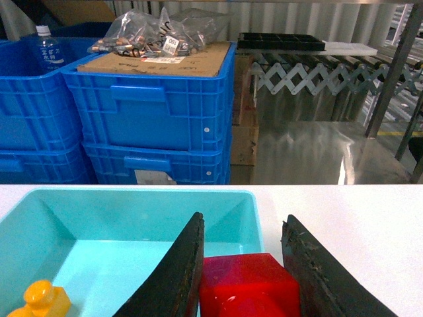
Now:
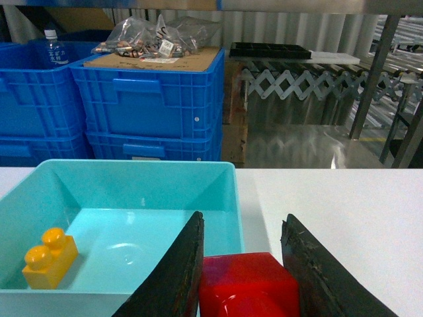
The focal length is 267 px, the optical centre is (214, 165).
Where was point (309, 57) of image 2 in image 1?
[323, 49]
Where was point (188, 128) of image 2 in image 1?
[196, 139]
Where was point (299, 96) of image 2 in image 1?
[311, 91]
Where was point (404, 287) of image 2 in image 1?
out of view
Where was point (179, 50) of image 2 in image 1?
[185, 48]
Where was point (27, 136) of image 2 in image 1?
[17, 149]
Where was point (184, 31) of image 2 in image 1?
[190, 25]
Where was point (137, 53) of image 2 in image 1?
[138, 52]
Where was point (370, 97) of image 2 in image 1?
[390, 93]
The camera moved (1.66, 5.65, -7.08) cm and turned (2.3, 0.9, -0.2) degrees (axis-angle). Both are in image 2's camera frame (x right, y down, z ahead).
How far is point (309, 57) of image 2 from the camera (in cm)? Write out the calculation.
In image 1: (323, 49)
Lens distortion: small
Without the rotation = (323, 49) rotated by (-2.3, -0.9, 0.2) degrees = (317, 63)
Disparity in x = 317 - 309 = 8 px, too small to triangulate
Depth by eye: about 152.6 cm
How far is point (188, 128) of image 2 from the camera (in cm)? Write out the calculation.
In image 1: (196, 139)
Lens distortion: small
Without the rotation = (196, 139) rotated by (-2.3, -0.9, 0.2) degrees = (192, 150)
Disparity in y = 150 - 128 = 22 px
Pixels from centre = 150 - 165 = -15 px
Depth = (focal length * move down - pixels from centre * move ahead) / disparity = (267 * 5.65 - (-15) * (-7.08)) / 22 = (1508.55 - 106.2) / 22 = 1402.35 / 22 = 63.7 cm
